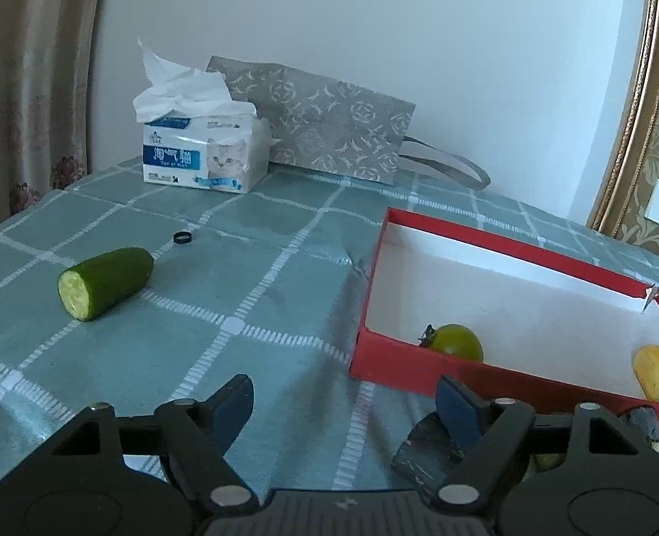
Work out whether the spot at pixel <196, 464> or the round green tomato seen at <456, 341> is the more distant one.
round green tomato seen at <456, 341>
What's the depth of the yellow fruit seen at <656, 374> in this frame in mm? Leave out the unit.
215
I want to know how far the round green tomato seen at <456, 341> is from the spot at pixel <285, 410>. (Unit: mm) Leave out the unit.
97
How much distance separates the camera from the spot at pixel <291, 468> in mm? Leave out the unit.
154
